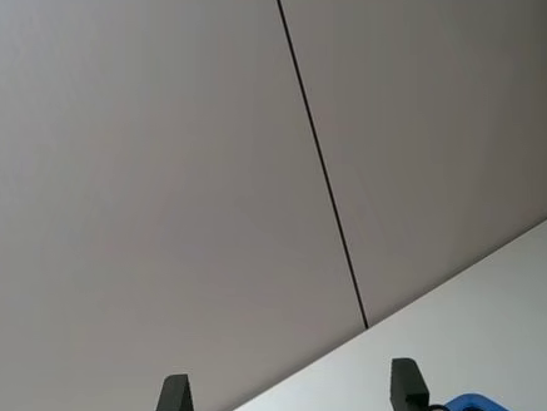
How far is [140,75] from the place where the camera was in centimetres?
44.5

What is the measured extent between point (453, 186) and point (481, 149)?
65mm

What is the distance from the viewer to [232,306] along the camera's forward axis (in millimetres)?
516

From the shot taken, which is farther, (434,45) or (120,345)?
(434,45)

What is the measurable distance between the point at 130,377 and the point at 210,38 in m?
0.335

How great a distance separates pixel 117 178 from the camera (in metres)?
0.447

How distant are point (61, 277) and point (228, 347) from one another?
185 millimetres

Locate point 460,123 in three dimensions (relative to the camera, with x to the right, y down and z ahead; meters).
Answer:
(0.237, -0.104, 0.627)

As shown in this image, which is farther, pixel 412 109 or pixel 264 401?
pixel 412 109

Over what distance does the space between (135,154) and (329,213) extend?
0.223 meters

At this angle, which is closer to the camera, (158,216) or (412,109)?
(158,216)

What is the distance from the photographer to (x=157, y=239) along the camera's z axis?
18.54 inches

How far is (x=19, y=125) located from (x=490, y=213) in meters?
0.579

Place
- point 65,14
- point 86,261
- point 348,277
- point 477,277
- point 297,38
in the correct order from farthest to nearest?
1. point 477,277
2. point 348,277
3. point 297,38
4. point 86,261
5. point 65,14

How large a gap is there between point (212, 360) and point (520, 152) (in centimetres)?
50.2

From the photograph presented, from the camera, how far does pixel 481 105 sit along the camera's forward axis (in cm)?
64.0

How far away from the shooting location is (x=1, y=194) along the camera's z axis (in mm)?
406

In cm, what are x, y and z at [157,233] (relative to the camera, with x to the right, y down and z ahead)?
(-11.1, 2.7, 47.0)

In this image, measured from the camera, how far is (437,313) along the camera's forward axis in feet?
1.901

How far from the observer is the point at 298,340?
0.559 m

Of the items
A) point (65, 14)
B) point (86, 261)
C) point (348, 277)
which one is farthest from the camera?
point (348, 277)

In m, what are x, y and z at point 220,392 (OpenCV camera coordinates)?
(-0.056, 0.200, 0.521)

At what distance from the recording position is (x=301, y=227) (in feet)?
1.777
